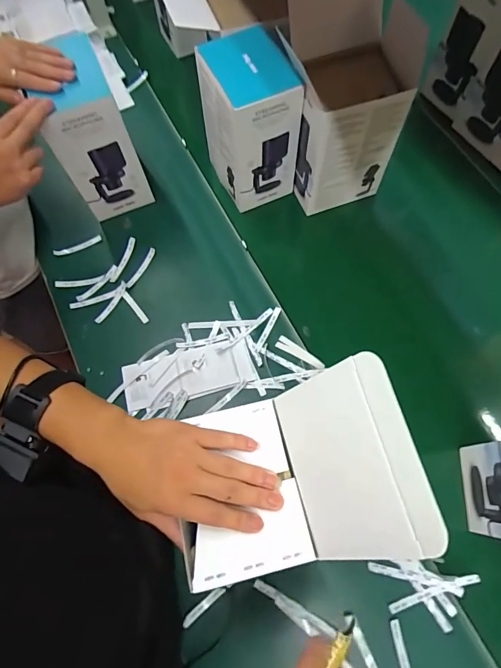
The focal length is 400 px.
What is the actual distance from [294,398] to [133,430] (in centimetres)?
15.2

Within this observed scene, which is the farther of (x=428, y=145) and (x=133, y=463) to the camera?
(x=428, y=145)

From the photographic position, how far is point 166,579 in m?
0.505

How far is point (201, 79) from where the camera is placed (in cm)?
62.1

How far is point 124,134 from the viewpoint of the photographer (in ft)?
2.035

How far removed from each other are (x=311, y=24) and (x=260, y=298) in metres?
0.573

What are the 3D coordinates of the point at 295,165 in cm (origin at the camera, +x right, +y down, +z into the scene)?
(8.3, -31.0, 72.6)

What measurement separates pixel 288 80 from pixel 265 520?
1.928 feet

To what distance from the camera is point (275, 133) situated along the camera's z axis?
0.630 m

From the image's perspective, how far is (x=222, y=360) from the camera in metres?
0.658

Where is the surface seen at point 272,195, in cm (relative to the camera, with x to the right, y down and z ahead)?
(4.3, -27.0, 77.0)

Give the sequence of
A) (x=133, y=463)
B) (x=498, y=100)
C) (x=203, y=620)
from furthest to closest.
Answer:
(x=498, y=100)
(x=203, y=620)
(x=133, y=463)

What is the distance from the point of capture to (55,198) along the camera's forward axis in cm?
78.8

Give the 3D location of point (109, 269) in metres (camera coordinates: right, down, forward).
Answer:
(-0.255, -0.117, 0.725)

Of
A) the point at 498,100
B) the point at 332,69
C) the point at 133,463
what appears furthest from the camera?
the point at 498,100

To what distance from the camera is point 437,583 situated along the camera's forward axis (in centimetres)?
54.5

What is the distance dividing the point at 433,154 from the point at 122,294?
0.740 metres

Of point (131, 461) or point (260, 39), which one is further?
point (260, 39)

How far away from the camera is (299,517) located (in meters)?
0.371

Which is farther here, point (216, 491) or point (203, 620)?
point (203, 620)

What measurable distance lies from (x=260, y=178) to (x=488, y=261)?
591 millimetres

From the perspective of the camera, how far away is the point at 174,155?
82.6 cm

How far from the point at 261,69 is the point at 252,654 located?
0.816 meters
